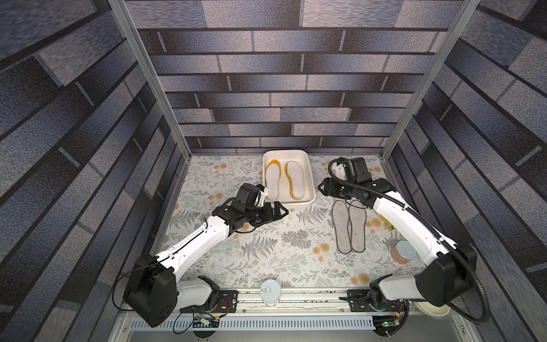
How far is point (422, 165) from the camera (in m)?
0.955
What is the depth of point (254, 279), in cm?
80.8
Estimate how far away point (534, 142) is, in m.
0.537
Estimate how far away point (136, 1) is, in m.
0.713
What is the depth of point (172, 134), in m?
1.115
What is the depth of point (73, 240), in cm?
56.5
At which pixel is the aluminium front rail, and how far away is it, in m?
(314, 300), 0.773 m
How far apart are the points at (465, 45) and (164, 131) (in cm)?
130.6
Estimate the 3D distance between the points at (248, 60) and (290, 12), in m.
0.231
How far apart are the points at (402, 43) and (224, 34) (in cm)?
70.4
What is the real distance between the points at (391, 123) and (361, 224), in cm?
57.6
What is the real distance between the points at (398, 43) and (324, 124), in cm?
45.3
